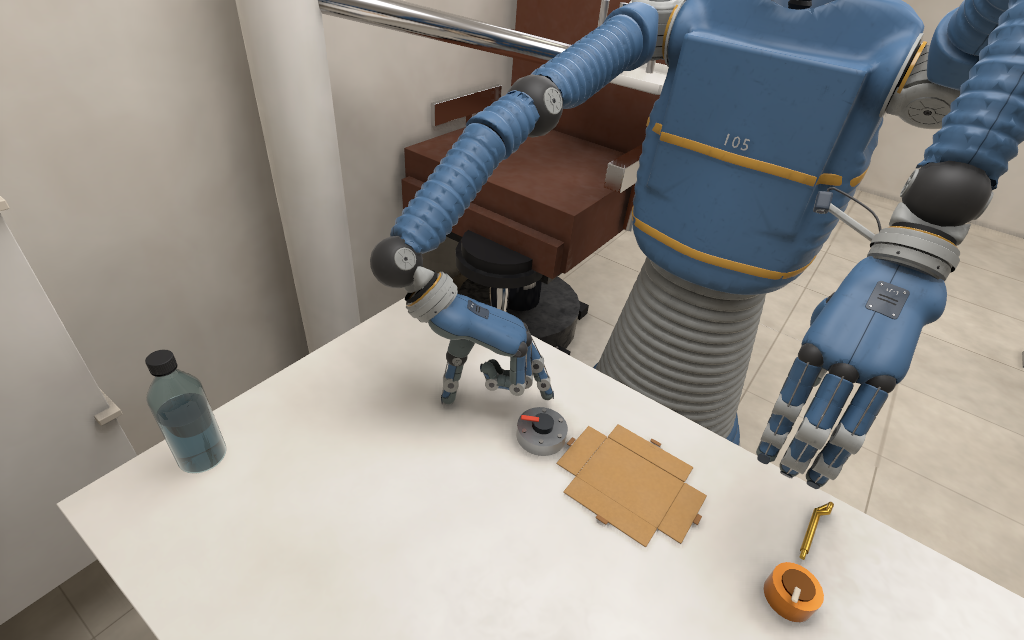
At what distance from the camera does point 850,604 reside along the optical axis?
77.4 centimetres

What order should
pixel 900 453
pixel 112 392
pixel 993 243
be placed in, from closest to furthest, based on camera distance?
pixel 112 392 → pixel 900 453 → pixel 993 243

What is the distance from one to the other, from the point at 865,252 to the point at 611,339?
2.442m

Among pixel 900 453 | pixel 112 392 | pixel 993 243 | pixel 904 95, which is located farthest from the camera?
pixel 993 243

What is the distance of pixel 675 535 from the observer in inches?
32.80

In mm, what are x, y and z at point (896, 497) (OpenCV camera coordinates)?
(1320, 609, 1851)

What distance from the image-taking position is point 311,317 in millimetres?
1676

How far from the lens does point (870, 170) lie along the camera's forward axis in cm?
388.8

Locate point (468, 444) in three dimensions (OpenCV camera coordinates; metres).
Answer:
(-0.076, 0.218, 0.944)

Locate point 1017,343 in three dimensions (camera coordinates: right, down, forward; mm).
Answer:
(2453, 114, 2617)

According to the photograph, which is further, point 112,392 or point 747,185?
point 112,392

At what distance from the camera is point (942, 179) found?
610 mm

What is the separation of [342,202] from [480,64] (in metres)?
0.944

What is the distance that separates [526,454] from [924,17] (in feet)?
13.409

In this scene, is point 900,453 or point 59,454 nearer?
point 59,454

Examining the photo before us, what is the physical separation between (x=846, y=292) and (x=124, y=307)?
1596 millimetres

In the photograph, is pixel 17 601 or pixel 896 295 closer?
pixel 896 295

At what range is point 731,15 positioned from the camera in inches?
43.15

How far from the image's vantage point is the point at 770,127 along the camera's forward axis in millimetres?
1087

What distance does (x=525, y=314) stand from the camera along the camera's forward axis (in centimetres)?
228.3

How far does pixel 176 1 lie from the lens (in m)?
1.207

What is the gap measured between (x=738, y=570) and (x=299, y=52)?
52.81 inches

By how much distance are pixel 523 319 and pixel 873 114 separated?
1437 mm
